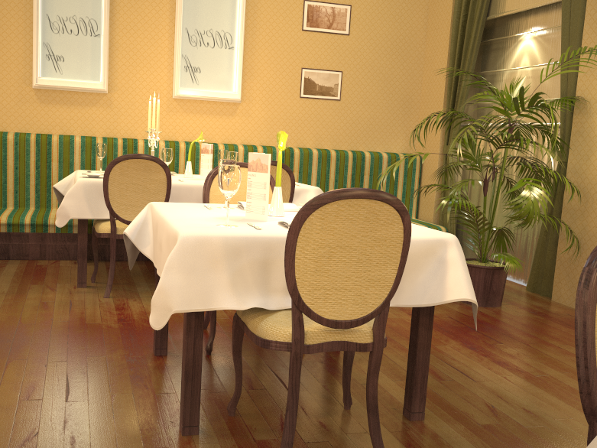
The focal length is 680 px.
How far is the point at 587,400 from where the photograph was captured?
1.34 metres

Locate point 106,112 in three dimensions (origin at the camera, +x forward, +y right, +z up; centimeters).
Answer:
(627, -179, 105)

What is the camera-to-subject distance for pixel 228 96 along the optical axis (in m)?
6.55

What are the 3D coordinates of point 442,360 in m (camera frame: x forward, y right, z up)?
(3.56, 0.75, -0.71)

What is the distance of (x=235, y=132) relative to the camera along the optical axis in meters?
6.68

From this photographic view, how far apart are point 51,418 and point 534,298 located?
3.89 metres

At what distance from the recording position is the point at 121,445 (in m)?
2.33

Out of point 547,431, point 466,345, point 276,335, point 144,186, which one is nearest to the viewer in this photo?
point 276,335

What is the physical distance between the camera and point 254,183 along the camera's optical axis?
2.79 metres

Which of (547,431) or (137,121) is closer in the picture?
(547,431)

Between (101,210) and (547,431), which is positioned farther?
(101,210)

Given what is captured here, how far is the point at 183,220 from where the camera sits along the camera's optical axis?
263cm

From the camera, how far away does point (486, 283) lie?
4822 millimetres

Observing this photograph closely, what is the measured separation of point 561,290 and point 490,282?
69 centimetres

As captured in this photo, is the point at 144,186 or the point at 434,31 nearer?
the point at 144,186

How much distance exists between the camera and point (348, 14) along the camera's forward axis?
688 cm

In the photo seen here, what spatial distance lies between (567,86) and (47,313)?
403 centimetres

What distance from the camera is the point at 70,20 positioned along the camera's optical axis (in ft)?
20.1

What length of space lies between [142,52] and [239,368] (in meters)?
4.45

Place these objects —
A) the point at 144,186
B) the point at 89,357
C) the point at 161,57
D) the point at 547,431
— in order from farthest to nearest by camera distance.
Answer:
the point at 161,57 → the point at 144,186 → the point at 89,357 → the point at 547,431

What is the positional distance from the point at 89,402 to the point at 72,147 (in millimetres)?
3845

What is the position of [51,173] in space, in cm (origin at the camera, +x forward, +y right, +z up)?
(602, -222, 46)

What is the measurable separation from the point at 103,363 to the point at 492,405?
1.77m
